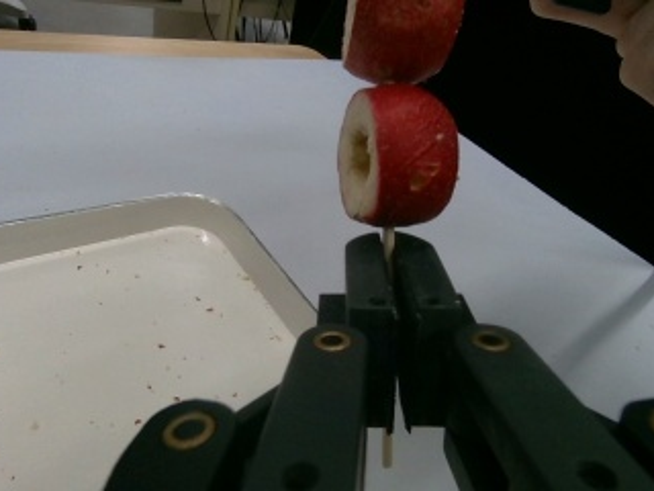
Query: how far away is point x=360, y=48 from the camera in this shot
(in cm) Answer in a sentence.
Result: It's about 9.0 cm away.
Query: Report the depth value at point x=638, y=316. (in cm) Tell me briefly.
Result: 31.5 cm from the camera.
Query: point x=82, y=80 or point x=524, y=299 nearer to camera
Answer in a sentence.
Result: Point x=524, y=299 is the nearer one.
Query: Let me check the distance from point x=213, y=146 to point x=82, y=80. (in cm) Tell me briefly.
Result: 12.0 cm or so.
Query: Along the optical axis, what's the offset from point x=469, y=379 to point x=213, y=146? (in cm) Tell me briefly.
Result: by 26.7 cm
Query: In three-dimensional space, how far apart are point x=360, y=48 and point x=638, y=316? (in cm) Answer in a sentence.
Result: It comes to 32.8 cm.
